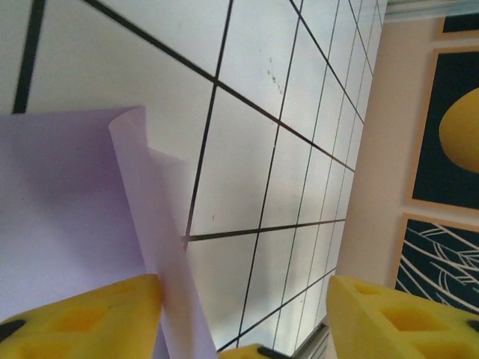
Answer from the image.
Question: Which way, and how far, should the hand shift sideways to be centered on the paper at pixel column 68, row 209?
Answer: Left 0.070 m.

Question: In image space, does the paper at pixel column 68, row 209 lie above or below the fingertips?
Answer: Above.

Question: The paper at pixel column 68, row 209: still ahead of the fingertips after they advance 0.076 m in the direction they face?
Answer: No.

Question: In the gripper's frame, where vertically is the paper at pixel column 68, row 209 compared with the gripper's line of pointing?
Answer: Up 0.010 m.

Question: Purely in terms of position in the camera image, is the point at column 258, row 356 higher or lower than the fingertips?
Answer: Lower.

